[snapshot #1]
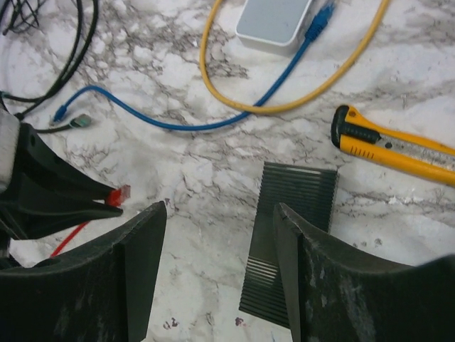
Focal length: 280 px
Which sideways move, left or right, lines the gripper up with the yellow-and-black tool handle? right
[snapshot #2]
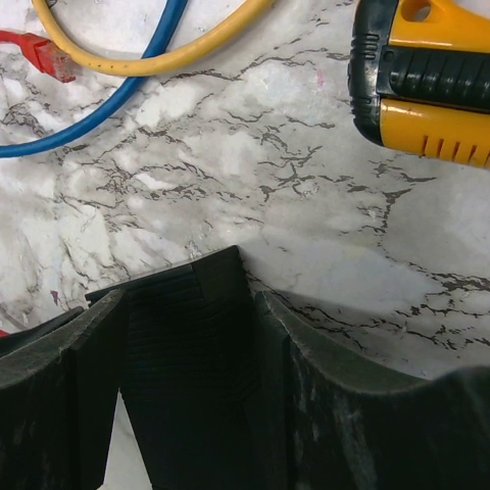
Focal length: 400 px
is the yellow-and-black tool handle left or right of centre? right
